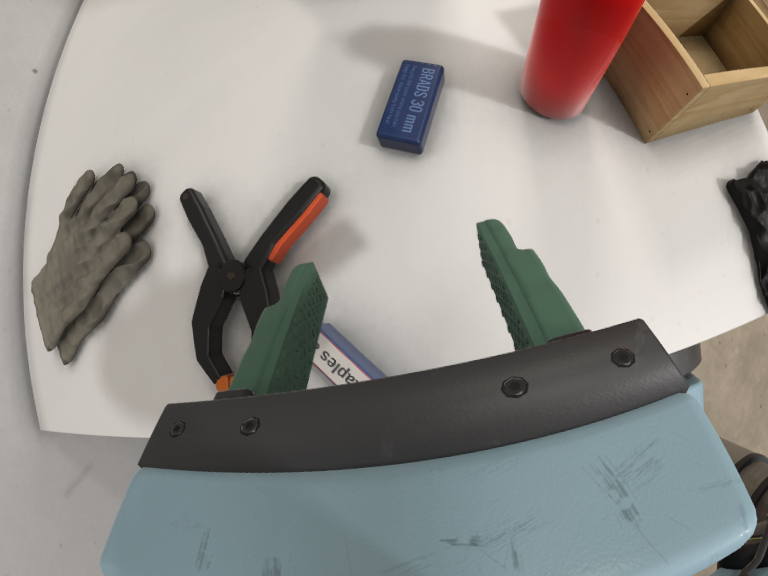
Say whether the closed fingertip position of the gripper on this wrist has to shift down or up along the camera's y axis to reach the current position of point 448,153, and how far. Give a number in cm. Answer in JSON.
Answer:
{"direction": "up", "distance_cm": 8.3}

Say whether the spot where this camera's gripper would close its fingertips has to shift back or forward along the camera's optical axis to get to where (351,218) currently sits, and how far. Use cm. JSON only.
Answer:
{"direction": "forward", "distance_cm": 9.5}

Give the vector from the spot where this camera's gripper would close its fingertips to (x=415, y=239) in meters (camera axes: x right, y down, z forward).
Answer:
(0.015, -0.021, 0.087)

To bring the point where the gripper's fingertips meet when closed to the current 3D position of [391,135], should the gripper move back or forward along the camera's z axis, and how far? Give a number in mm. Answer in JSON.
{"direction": "forward", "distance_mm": 74}

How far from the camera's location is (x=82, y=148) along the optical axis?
316mm

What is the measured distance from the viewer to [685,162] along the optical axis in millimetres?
206

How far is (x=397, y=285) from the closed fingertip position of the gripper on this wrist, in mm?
87

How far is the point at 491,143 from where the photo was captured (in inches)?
9.23

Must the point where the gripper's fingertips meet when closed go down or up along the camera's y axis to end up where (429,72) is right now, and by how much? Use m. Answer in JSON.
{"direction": "up", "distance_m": 0.142}

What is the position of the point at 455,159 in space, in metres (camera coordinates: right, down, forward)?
(0.050, -0.089, 0.238)

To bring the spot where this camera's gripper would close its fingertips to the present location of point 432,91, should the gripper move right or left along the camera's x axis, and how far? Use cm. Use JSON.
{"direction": "right", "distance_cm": 2.7}

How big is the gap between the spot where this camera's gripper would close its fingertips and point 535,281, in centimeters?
6.6

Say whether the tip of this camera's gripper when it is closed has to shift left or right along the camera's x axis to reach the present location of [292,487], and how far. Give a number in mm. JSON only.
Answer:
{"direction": "left", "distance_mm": 21}

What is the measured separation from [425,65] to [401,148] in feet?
0.220

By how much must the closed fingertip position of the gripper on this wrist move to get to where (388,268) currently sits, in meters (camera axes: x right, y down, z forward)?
(-0.003, -0.002, 0.088)

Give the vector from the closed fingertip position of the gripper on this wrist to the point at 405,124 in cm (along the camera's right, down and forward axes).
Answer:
(0.8, -9.8, 7.3)

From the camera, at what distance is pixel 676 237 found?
0.206 metres

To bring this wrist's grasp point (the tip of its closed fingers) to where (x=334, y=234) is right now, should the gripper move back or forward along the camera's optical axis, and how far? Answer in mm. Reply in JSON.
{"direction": "forward", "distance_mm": 96}

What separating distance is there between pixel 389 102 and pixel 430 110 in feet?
0.095
